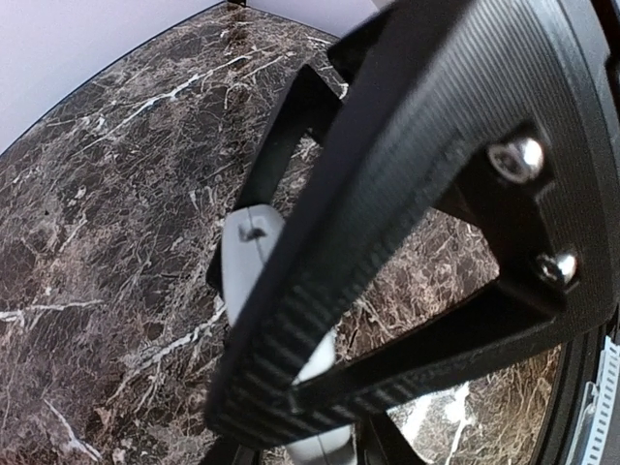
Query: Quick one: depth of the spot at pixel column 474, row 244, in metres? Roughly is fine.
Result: 0.32 metres.
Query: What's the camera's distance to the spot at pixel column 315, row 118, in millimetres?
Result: 100 millimetres.
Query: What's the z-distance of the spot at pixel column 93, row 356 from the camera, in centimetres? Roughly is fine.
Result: 23 centimetres.
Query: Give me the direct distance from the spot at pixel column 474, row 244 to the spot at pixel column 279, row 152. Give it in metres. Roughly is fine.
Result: 0.30 metres.
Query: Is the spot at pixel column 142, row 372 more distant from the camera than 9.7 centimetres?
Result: Yes.
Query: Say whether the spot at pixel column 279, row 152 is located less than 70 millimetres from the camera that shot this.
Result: No.
